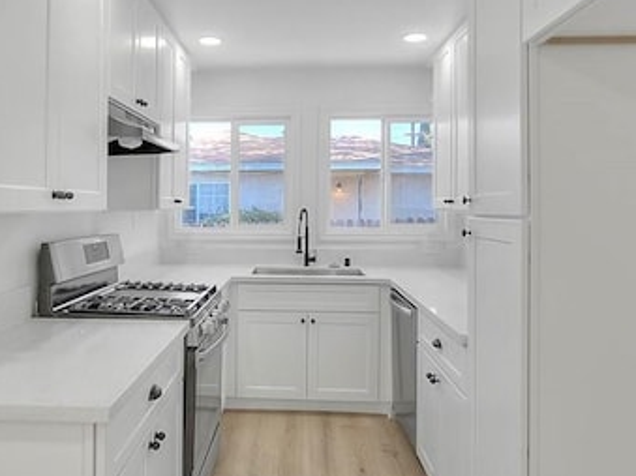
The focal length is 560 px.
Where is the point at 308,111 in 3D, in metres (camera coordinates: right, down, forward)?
(-0.09, -0.99, 4.31)

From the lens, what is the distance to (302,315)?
3.64 meters

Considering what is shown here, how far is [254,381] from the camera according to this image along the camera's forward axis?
3653 millimetres

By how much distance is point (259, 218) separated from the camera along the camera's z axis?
437 cm

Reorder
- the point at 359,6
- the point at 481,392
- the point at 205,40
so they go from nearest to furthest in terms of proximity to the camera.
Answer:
the point at 481,392 < the point at 359,6 < the point at 205,40

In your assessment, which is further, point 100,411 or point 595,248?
point 595,248

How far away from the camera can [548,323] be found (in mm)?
1557

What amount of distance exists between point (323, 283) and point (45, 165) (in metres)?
2.24

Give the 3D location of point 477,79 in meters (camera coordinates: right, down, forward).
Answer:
(0.54, -0.55, 1.97)

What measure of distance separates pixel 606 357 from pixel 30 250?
2019mm

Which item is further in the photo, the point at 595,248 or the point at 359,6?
the point at 359,6

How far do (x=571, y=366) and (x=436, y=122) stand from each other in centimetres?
257

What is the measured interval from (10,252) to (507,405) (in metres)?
1.77

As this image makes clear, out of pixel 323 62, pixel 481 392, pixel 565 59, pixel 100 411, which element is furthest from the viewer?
pixel 323 62

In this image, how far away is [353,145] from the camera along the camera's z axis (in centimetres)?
438

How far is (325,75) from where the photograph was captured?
4316 mm

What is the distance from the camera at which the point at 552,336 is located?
5.12 ft

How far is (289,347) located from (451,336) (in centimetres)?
157

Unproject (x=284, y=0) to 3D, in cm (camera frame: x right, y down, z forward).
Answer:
(-18, -123, 282)

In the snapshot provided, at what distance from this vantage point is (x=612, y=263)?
1.56m

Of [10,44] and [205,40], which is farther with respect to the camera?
[205,40]

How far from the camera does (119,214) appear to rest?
10.7 ft

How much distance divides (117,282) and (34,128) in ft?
5.21
